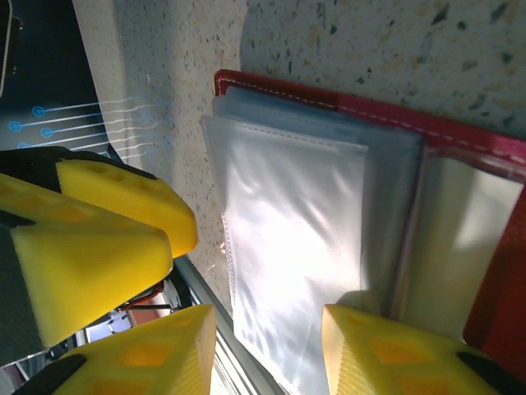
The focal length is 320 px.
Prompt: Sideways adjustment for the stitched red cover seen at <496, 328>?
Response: 0.042 metres right

